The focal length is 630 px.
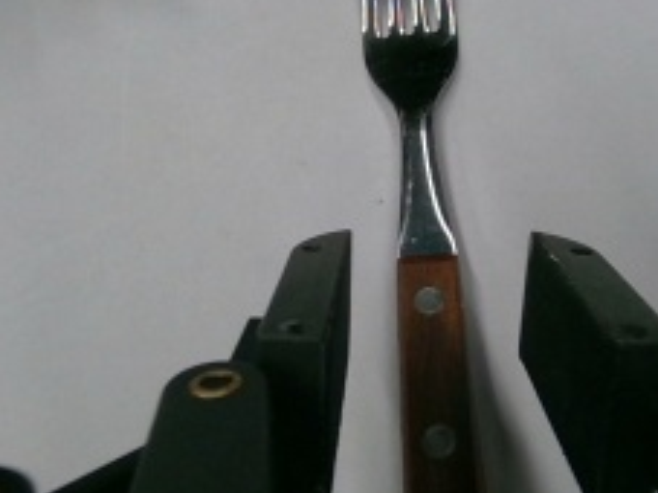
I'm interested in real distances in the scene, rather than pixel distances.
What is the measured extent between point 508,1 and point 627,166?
0.183 feet

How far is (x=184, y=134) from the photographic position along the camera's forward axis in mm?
164

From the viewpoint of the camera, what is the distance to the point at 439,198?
0.458ft

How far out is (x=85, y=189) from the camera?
0.164 metres

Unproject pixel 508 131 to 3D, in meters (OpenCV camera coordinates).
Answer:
(0.043, -0.027, 0.146)

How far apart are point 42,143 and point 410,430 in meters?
0.124

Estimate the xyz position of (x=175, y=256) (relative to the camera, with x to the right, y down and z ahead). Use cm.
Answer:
(-3.5, 0.2, 15.0)

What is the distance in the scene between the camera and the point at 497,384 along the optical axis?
4.88 inches

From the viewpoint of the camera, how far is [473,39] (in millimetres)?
158

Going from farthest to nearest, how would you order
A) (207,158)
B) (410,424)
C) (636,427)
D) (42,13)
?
(42,13) > (207,158) > (410,424) > (636,427)

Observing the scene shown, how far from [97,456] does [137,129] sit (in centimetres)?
8.1

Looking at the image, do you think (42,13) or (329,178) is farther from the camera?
(42,13)

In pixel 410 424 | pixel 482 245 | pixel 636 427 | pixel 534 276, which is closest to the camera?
pixel 636 427

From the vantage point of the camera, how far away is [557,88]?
14.7 cm

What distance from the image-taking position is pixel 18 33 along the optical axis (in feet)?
0.629

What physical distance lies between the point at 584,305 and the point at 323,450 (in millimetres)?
35

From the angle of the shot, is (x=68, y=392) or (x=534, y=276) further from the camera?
(x=68, y=392)

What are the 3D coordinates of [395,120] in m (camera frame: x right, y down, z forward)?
(0.017, -0.031, 0.153)

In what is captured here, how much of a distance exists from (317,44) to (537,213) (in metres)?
0.074

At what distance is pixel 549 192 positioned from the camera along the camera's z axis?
137 millimetres

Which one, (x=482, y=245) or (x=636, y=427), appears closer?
(x=636, y=427)

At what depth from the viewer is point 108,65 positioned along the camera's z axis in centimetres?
18.0

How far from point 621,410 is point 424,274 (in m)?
0.063
